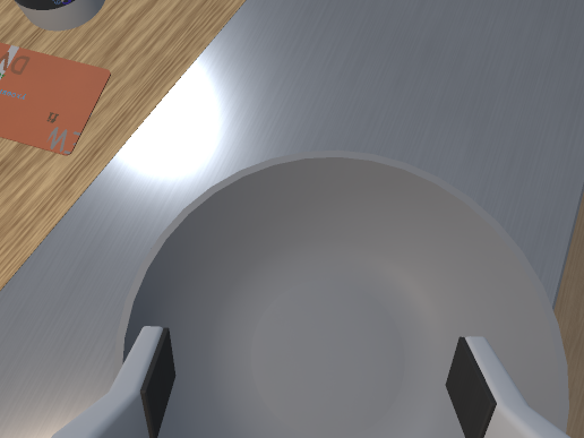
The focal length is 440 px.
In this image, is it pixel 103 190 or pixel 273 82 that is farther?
pixel 273 82

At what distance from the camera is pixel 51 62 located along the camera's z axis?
0.24 metres

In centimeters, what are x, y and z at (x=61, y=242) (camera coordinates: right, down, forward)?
(-11.1, 1.1, 20.6)

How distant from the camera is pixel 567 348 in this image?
41.14 inches

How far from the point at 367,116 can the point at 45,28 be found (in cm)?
18.8

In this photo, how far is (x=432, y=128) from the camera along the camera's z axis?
22.5 cm

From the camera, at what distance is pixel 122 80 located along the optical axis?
9.30 inches

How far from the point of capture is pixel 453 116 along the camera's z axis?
8.94 inches

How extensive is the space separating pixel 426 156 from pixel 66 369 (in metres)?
0.19

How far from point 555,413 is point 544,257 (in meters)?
0.08

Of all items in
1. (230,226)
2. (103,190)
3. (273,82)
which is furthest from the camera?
(273,82)

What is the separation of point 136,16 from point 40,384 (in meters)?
0.20

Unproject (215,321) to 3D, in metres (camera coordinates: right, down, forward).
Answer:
(-0.032, 0.044, 0.183)

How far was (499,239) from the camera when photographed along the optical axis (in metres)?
0.16

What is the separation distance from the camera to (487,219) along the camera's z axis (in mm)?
164

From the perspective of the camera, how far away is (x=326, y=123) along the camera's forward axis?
8.91 inches

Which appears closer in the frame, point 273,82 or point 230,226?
point 230,226
